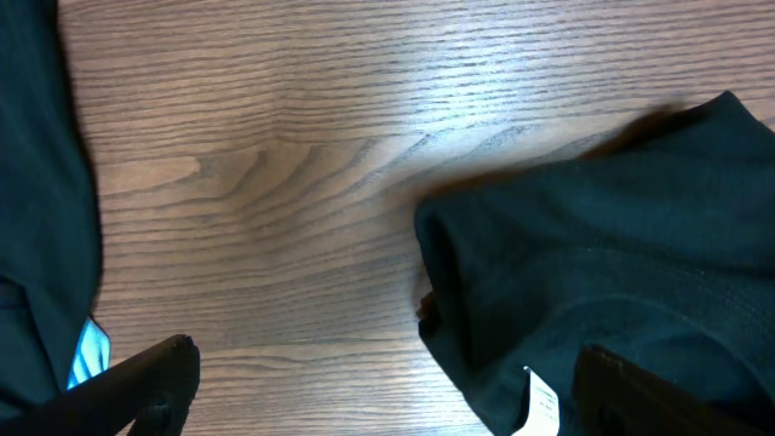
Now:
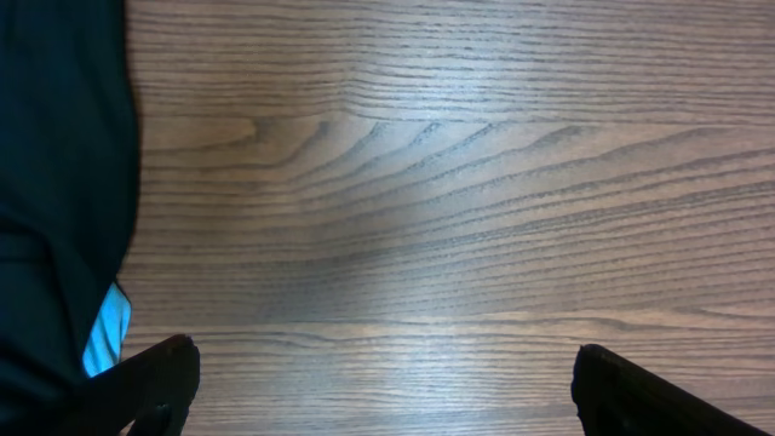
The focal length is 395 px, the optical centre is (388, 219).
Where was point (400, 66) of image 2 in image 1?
[328, 88]
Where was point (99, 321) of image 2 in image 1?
[79, 356]
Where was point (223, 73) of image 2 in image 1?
[163, 116]
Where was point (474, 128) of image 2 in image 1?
[411, 141]
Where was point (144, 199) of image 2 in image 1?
[108, 240]
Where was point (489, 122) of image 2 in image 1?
[427, 133]
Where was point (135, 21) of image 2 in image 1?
[78, 79]
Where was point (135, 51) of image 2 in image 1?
[81, 106]
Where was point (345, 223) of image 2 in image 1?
[296, 246]
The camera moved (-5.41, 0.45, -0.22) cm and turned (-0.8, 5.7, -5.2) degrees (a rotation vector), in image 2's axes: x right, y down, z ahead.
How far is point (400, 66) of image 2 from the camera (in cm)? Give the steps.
In image 1: (328, 88)
Lens distortion: small
Corrected for the turn = (328, 88) rotated by (0.8, -5.7, 5.2) degrees = (299, 72)
Disparity in x = 299 − 400 = -101 px
Pixels from centre = 299 − 388 = -89 px
Depth = (focal length × move right − pixels from centre × move ahead) ÷ disparity = (395 × (-5.41) − (-89) × (-0.22)) ÷ (-101) = (-2136.95 − 19.58) ÷ (-101) = -2156.53 ÷ (-101) = 21.4 cm
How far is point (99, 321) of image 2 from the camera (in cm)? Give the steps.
In image 1: (79, 356)
Lens distortion: small
Corrected for the turn = (79, 356) rotated by (0.8, -5.7, 5.2) degrees = (-1, 329)
Disparity in x = -1 − 99 = -100 px
Pixels from centre = -1 − 388 = -389 px
Depth = (focal length × move right − pixels from centre × move ahead) ÷ disparity = (395 × (-5.41) − (-389) × (-0.22)) ÷ (-100) = (-2136.95 − 85.58) ÷ (-100) = -2222.53 ÷ (-100) = 22.2 cm
